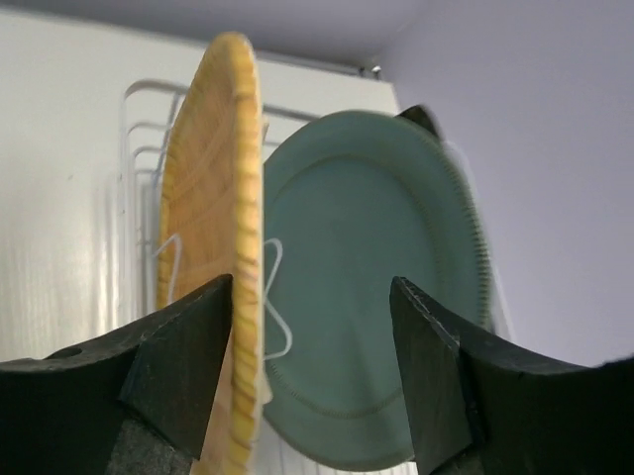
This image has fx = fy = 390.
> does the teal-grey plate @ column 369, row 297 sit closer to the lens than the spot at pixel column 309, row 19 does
Yes
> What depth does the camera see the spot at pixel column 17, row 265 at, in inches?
Roughly 10.5 inches
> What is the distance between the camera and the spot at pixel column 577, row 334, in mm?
Roughly 378 millimeters
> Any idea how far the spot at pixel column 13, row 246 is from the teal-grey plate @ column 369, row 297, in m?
Roughly 0.249 meters
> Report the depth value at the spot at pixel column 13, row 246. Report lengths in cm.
Roughly 26.9 centimeters
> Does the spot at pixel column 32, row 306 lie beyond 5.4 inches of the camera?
Yes
